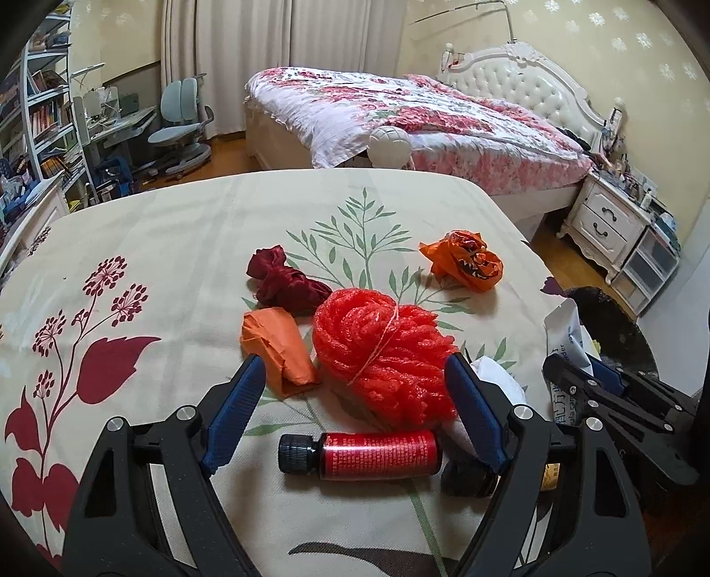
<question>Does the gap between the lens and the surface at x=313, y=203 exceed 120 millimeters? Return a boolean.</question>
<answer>true</answer>
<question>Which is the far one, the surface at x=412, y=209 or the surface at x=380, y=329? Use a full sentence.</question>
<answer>Between the surface at x=412, y=209 and the surface at x=380, y=329, the object deeper in the scene is the surface at x=412, y=209.</answer>
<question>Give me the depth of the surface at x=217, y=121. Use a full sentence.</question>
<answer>Along the camera's viewing axis, the surface at x=217, y=121 is 2052 millimeters out.</answer>
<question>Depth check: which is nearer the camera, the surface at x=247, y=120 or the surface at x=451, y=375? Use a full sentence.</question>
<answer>Out of the surface at x=247, y=120 and the surface at x=451, y=375, closest to the camera is the surface at x=451, y=375.</answer>
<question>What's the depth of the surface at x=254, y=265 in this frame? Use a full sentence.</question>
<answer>The distance from the camera to the surface at x=254, y=265 is 174 millimeters.</answer>
